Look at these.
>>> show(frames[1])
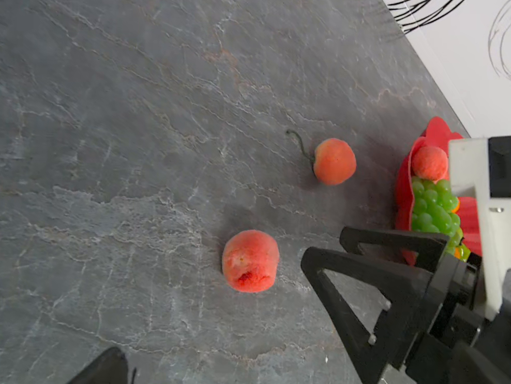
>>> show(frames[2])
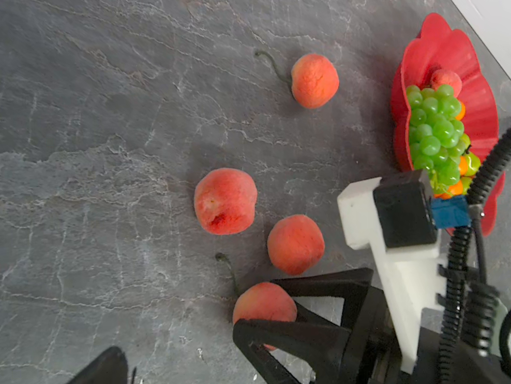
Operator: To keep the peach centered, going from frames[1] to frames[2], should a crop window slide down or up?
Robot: up
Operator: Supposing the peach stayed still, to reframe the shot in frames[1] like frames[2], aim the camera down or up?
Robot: down
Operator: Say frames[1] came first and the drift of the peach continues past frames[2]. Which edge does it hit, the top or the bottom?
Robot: the top
